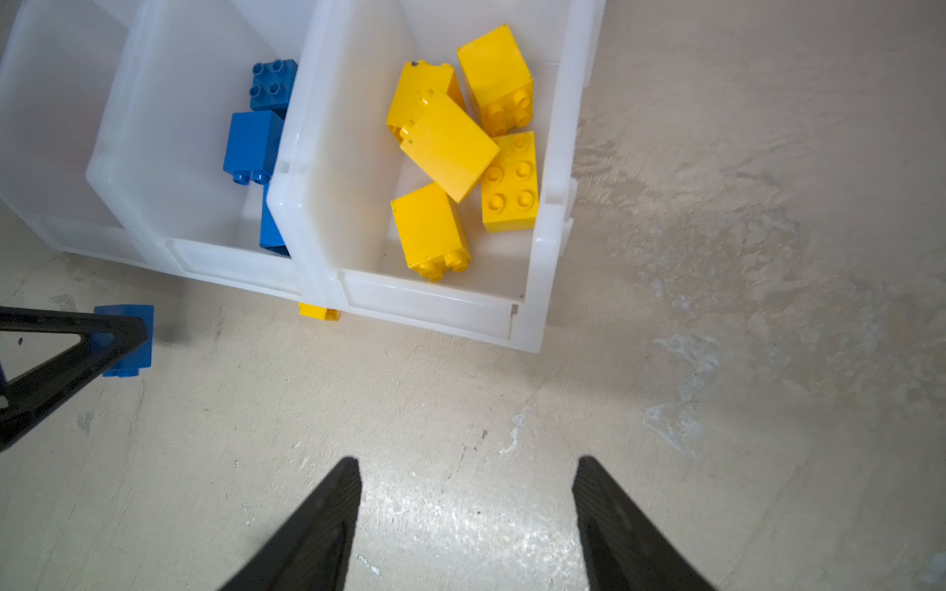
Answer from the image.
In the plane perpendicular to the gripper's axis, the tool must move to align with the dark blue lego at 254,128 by 5.4 inches to the left and 3.1 inches up.
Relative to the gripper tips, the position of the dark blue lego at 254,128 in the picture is higher.
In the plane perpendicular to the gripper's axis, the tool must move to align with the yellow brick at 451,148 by 0.2 inches to the left and 2.8 inches up.
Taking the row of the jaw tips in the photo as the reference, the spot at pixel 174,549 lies below it.
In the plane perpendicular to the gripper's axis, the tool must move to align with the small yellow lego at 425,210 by 0.8 inches to the left and 1.6 inches up.
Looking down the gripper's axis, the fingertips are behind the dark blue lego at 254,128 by 7.0 inches.
